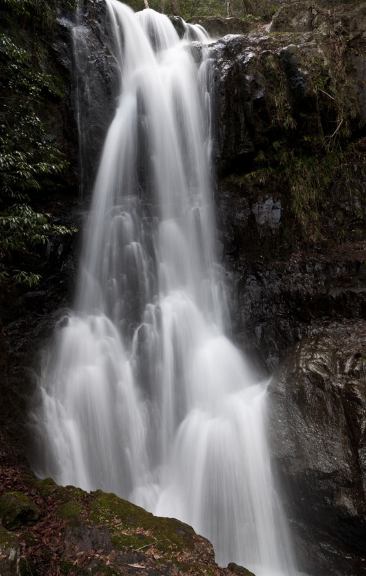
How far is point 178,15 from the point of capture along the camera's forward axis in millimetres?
15389

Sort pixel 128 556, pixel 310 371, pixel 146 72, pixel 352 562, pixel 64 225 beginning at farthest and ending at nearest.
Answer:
pixel 146 72 > pixel 64 225 > pixel 310 371 > pixel 352 562 > pixel 128 556

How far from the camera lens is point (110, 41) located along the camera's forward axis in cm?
1132

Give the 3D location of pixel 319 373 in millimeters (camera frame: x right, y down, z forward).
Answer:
(2706, 1685, 6689)

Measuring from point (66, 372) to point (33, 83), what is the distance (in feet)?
22.9

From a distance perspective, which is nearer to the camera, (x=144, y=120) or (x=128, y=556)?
(x=128, y=556)

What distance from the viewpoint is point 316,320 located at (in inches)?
314

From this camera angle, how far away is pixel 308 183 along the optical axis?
32.0 ft

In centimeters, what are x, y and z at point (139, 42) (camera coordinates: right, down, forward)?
(-160, -895, 1210)

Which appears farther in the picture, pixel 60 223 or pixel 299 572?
pixel 60 223

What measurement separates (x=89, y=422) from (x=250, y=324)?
171 inches

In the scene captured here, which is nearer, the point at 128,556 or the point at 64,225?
the point at 128,556

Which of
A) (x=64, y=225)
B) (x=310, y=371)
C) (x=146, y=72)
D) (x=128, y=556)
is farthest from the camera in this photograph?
(x=146, y=72)

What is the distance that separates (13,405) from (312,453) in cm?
543

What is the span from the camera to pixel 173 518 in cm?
462

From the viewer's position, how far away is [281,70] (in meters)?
9.71

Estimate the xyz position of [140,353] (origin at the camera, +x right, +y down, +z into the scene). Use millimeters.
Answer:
(-1002, 1531, 7865)

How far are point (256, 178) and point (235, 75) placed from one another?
3148 mm

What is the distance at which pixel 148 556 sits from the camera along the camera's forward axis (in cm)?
373

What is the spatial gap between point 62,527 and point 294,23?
16647 millimetres

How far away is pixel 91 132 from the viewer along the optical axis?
10209 millimetres

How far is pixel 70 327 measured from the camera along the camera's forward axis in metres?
7.89

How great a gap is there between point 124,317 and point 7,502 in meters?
4.92
